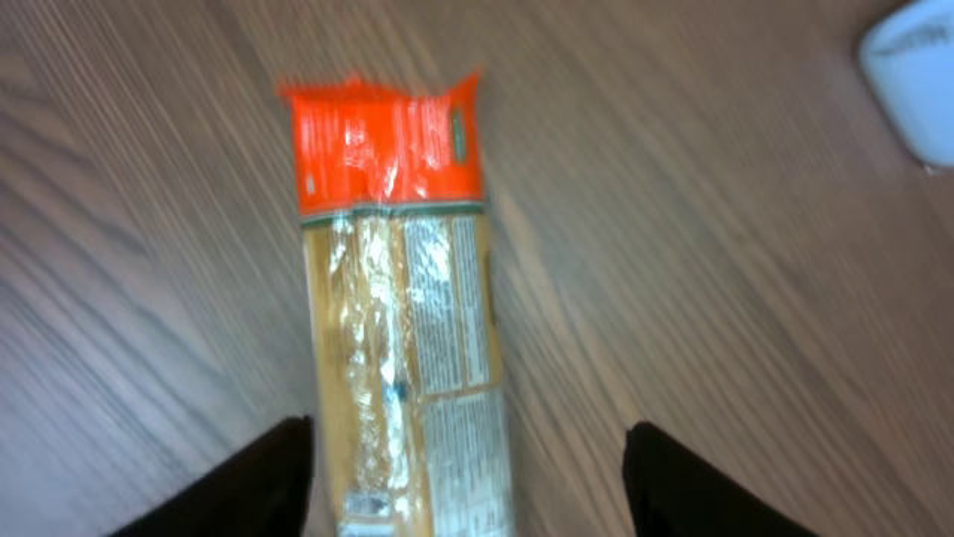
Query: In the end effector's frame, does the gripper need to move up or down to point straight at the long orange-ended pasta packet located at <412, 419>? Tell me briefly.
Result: It's down.
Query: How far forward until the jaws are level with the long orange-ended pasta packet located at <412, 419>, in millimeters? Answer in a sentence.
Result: The approach depth from the fingertips to the long orange-ended pasta packet located at <412, 419> is about 83 mm.
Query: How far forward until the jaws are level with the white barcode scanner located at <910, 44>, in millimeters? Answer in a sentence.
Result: The approach depth from the fingertips to the white barcode scanner located at <910, 44> is about 204 mm.
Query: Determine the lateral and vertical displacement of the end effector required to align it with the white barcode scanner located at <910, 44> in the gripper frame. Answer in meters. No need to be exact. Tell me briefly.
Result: Move 0.22 m to the right and 0.07 m up.
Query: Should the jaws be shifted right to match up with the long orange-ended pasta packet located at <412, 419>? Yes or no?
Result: No.
